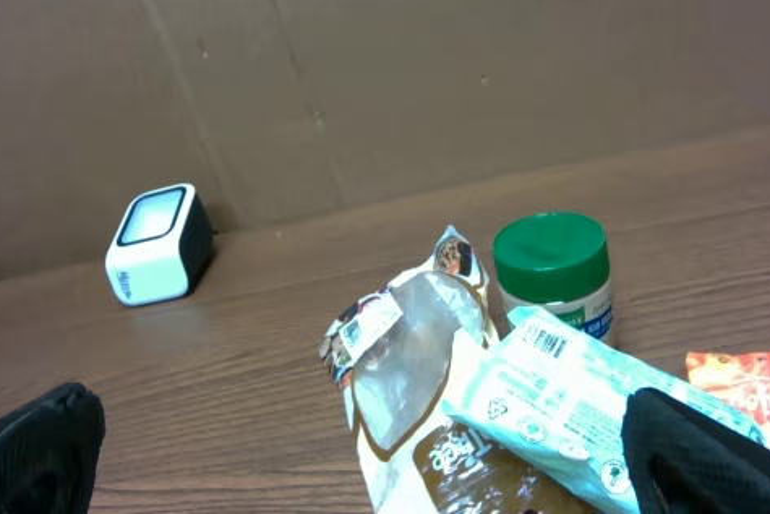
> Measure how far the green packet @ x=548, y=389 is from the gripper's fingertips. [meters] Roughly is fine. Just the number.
0.18
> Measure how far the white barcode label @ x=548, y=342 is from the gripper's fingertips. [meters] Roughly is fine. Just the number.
0.19
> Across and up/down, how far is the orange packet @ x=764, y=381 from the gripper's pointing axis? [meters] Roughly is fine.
right by 0.19, then down by 0.11
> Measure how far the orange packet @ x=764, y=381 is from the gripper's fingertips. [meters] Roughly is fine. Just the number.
0.25
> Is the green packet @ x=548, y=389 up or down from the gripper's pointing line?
down
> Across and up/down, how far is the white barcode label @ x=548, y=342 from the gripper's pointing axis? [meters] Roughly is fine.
right by 0.09, then down by 0.10
